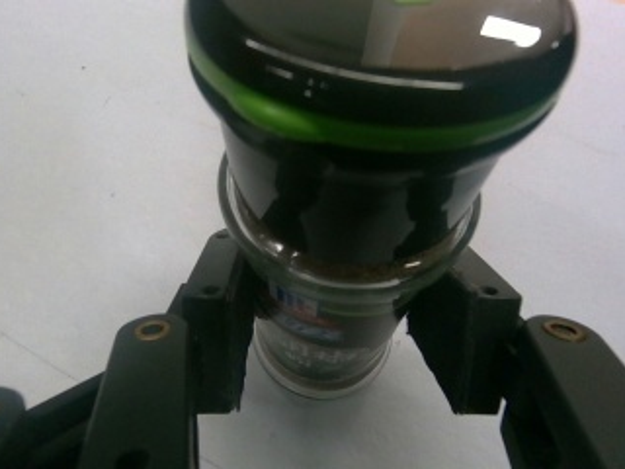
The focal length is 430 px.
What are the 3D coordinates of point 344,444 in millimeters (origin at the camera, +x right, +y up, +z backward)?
(9, -60, -121)

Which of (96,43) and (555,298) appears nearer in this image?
(555,298)

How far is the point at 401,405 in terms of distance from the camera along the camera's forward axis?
12.8 cm

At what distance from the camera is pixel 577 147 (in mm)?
189

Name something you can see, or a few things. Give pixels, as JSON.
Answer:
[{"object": "small glass jar", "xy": [323, 323]}, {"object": "wide black lid", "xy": [377, 67]}]

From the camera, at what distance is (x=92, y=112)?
0.186 meters

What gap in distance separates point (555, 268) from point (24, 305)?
0.607ft

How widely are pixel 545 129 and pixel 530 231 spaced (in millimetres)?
59

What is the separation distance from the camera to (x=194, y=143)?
0.179 m

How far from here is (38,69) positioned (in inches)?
7.90

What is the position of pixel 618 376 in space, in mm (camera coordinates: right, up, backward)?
(40, -18, -57)

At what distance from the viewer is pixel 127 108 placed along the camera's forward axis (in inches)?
7.41

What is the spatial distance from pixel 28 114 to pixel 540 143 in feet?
0.747

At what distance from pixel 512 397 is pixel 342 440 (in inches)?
2.63

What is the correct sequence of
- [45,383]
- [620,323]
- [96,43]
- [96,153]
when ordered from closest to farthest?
[45,383], [620,323], [96,153], [96,43]

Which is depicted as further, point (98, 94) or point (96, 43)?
point (96, 43)

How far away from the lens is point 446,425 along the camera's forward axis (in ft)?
0.413

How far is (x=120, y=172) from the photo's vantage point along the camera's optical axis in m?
0.169
